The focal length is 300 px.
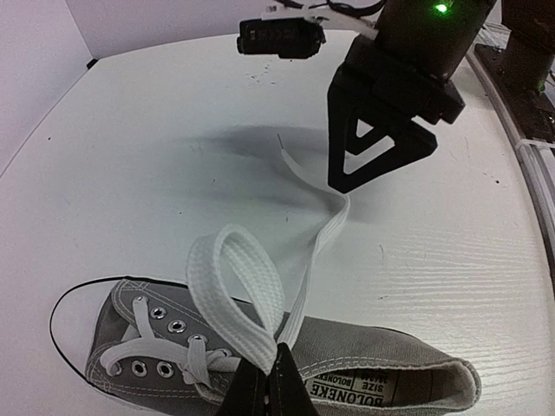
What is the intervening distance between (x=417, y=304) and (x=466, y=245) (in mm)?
62

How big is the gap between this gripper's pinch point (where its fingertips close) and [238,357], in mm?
29

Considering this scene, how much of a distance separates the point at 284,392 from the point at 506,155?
0.973ft

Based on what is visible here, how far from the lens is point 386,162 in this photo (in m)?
0.165

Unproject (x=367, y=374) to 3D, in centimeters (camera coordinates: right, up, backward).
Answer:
(5.3, -9.3, -13.6)

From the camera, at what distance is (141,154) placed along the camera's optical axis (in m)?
0.299

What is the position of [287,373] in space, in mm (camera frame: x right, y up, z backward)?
(5, -46, -71)

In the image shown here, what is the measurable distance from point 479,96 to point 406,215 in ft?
0.702

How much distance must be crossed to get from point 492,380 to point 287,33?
0.267m

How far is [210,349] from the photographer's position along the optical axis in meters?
0.123

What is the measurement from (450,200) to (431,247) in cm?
4.9

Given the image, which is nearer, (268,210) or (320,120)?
(268,210)

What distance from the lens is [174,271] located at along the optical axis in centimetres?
21.1

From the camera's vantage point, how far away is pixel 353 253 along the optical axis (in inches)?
7.84

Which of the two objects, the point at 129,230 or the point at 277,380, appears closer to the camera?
the point at 277,380

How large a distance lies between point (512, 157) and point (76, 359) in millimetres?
397

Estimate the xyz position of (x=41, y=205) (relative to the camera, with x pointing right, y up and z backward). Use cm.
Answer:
(-27.7, -0.4, -28.4)

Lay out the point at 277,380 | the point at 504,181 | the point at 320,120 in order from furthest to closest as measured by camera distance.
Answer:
the point at 320,120 > the point at 504,181 > the point at 277,380

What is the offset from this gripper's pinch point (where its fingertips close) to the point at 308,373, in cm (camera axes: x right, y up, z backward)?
(1.6, -2.1, -1.7)

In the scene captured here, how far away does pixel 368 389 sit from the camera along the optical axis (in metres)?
0.131

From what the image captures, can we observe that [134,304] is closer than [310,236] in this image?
Yes

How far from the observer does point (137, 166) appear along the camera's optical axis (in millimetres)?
288

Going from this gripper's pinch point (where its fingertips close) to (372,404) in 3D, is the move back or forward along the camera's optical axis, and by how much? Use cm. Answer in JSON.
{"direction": "forward", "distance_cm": 3.2}

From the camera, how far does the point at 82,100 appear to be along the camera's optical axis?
0.425 m

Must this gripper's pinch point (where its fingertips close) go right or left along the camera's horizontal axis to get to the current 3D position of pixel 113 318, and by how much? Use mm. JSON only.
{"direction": "left", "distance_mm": 94}

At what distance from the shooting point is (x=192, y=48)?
451 millimetres

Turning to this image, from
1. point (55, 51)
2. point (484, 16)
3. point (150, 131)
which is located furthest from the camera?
point (55, 51)
